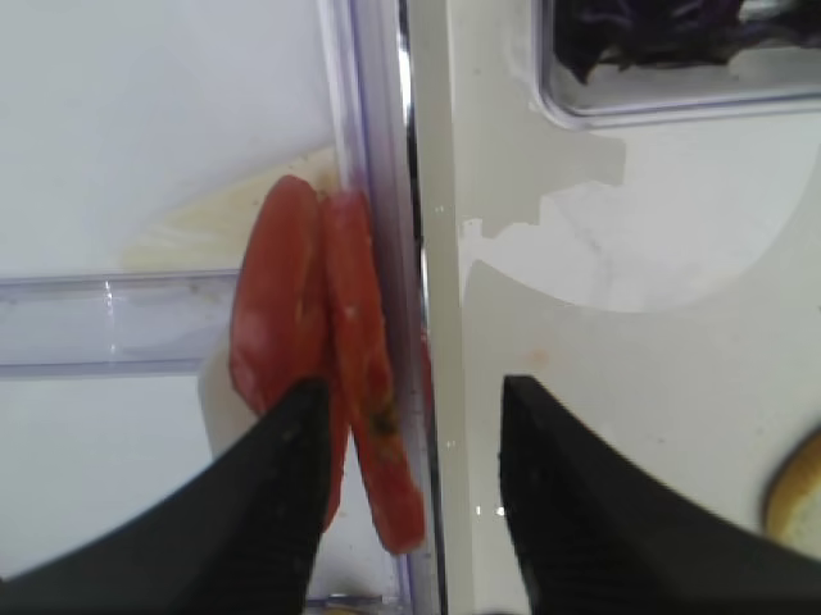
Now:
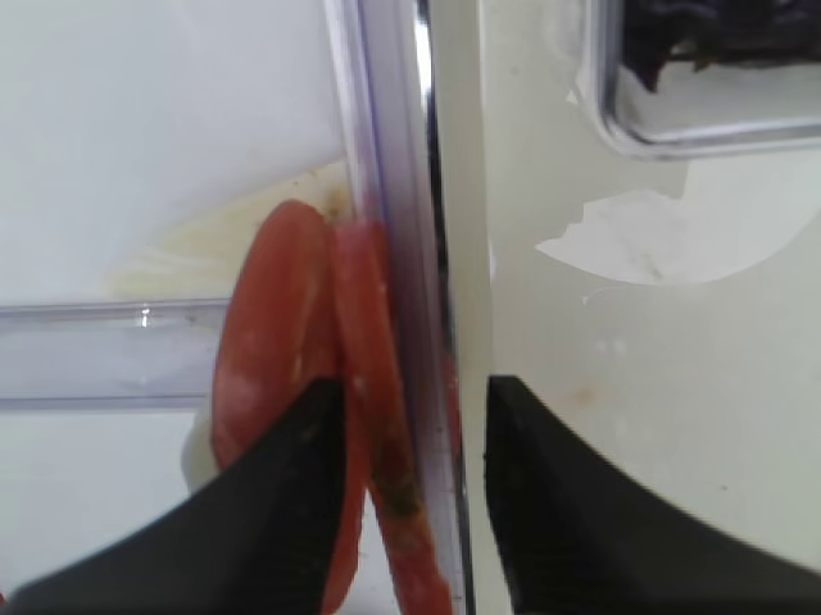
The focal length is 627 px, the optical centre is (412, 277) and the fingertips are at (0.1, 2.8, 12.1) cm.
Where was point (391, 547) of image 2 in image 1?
[370, 470]
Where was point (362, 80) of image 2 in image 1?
[351, 77]
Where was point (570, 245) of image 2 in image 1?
[528, 229]
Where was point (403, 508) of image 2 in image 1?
[382, 426]
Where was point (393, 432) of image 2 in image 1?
[377, 355]
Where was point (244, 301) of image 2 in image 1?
[253, 256]
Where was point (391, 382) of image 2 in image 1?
[376, 315]
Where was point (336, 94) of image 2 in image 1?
[328, 89]
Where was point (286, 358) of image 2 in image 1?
[290, 302]
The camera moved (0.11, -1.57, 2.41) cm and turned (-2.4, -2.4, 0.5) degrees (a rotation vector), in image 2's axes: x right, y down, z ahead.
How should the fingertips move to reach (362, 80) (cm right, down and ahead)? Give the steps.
Match in image 1: (351, 77)
Lens distortion: small
With the camera's turn undone = (351, 77) rotated by (2.4, 2.4, -0.5) degrees = (375, 49)
Disparity in y = 49 - 80 = -31 px
Pixels from centre = 49 - 277 = -228 px
Depth = (focal length · move down - pixels from centre · move ahead) / disparity = (627 · (-1.57) - (-228) · 2.41) / (-31) = (-984.39 - (-549.48)) / (-31) = -434.91 / (-31) = 14.0 cm
Right of the camera = (x - centre x) · depth / focal length = (362 - 412) · 14.0 / 627 = -1.1 cm
Down from the camera = (y - centre y) · depth / focal length = (80 - 277) · 14.0 / 627 = -4.4 cm
From the fingertips = (right, down, depth) - fingertips = (-1.1, -4.4, 14.0) - (0.1, 2.8, 12.1) = (-1.2, -7.2, 1.9) cm
Between the fingers? no
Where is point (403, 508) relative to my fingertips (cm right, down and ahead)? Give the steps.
Match in image 1: (382, 426)
Lens distortion: small
With the camera's turn undone = (382, 426) rotated by (2.4, 2.4, -0.5) degrees = (410, 399)
Disparity in y = 399 - 508 = -109 px
Pixels from centre = 399 - 277 = 122 px
Depth = (focal length · move down - pixels from centre · move ahead) / disparity = (627 · (-1.57) - 122 · 2.41) / (-109) = (-984.39 - 294.02) / (-109) = -1278.41 / (-109) = 11.7 cm
Right of the camera = (x - centre x) · depth / focal length = (403 - 412) · 11.7 / 627 = -0.2 cm
Down from the camera = (y - centre y) · depth / focal length = (508 - 277) · 11.7 / 627 = 4.3 cm
From the fingertips = (right, down, depth) - fingertips = (-0.2, 4.3, 11.7) - (0.1, 2.8, 12.1) = (-0.3, 1.5, -0.4) cm
Between the fingers? maybe
